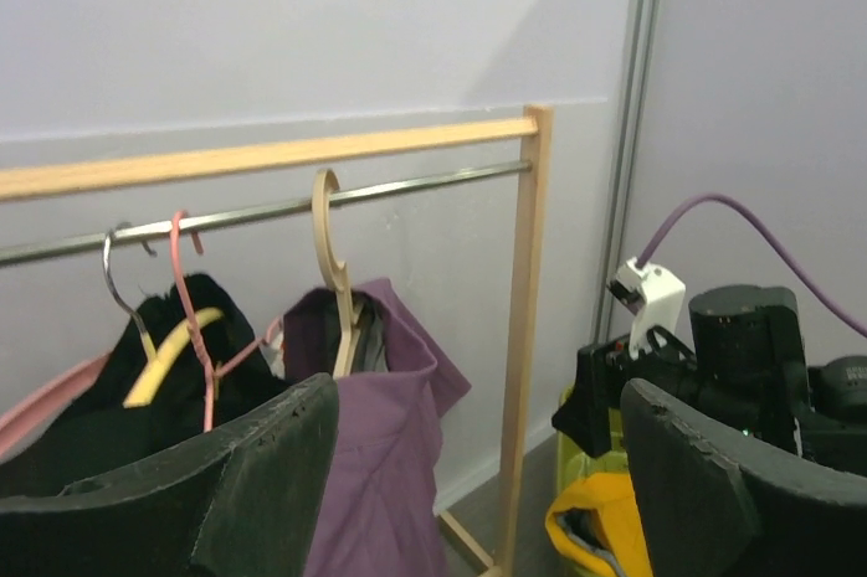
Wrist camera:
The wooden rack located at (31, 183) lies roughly 0.23 m from the fingertips.
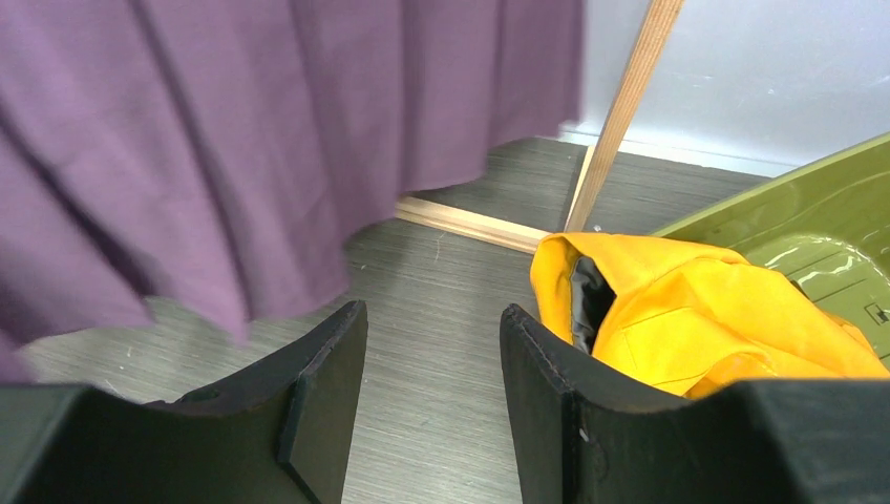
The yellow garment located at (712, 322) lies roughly 0.23 m from the fingertips.
